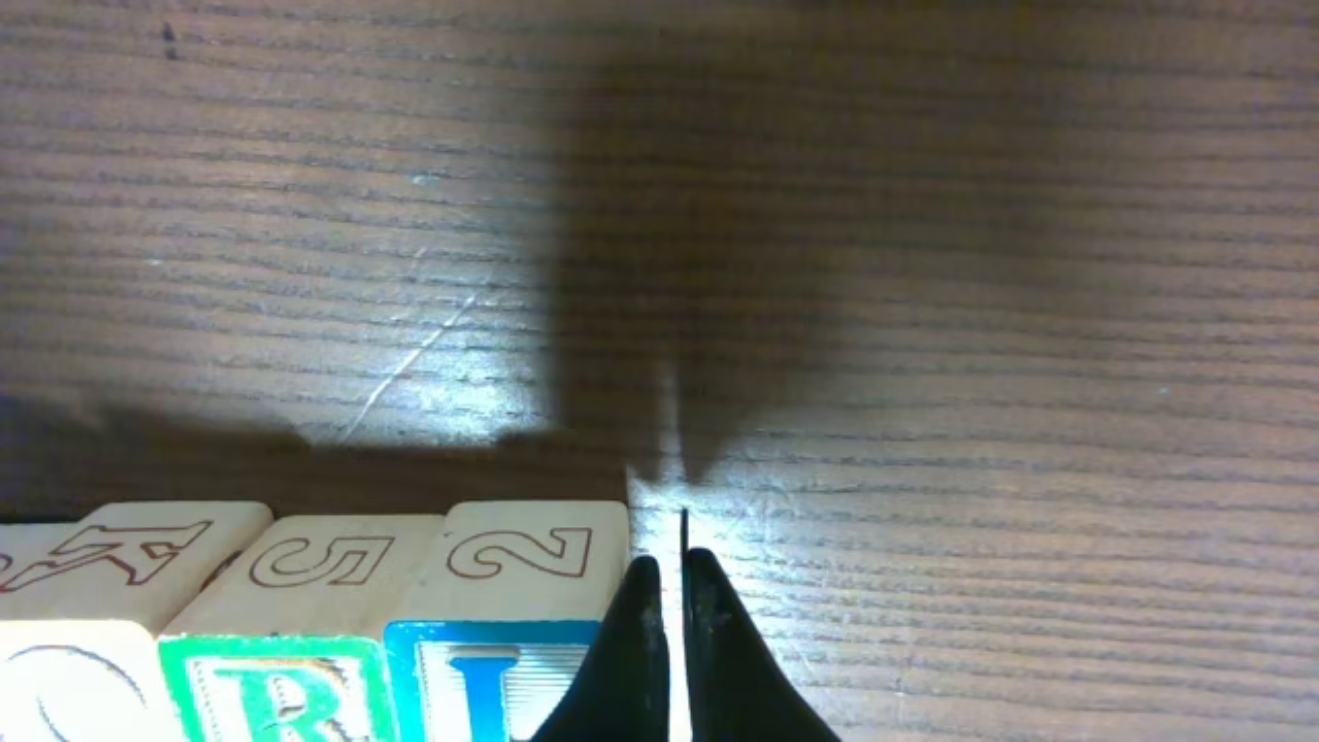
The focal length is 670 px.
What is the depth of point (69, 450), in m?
0.111
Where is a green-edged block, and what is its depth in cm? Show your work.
Position in the image: (258, 687)
Edge pixels: (170, 689), (388, 689)
Size in pixels = 388 - 170 = 218 px
Real size ~ 3.0 cm
Distance from the camera = focal length * real size / size in pixels = 670 * 3.0 / 218 = 9.2 cm
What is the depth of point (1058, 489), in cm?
10.9
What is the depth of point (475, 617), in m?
0.084
